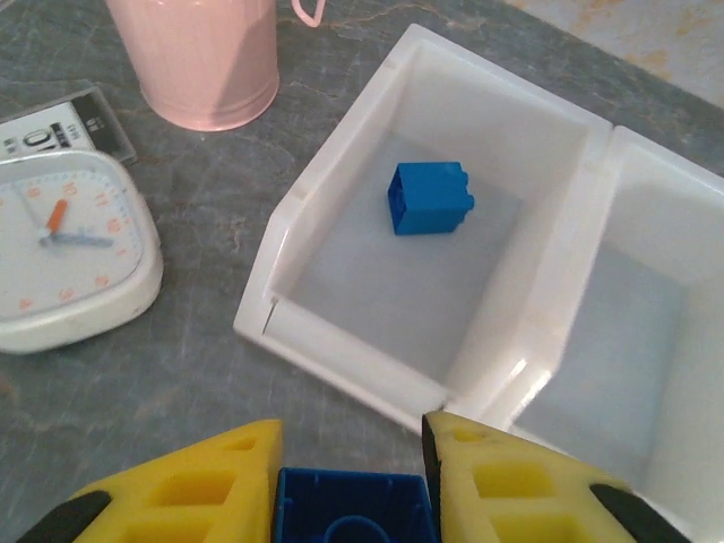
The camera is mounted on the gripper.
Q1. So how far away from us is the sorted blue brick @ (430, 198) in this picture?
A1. Depth: 9.9in.

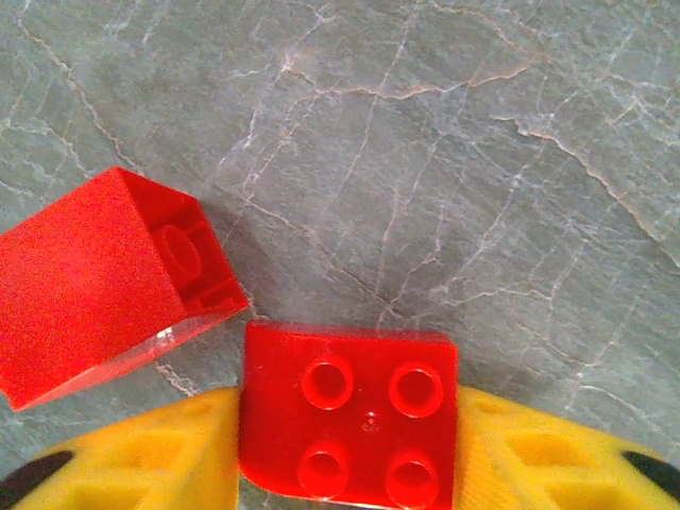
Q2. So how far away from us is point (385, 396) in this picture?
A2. Depth: 3.1in.

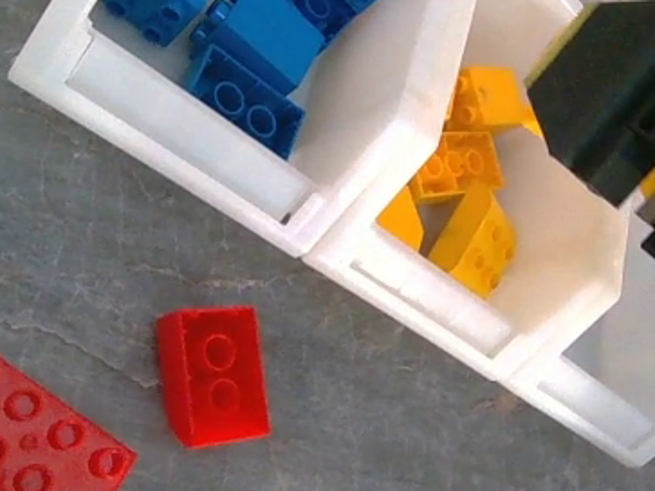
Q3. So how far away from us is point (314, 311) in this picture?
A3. Depth: 12.2in.

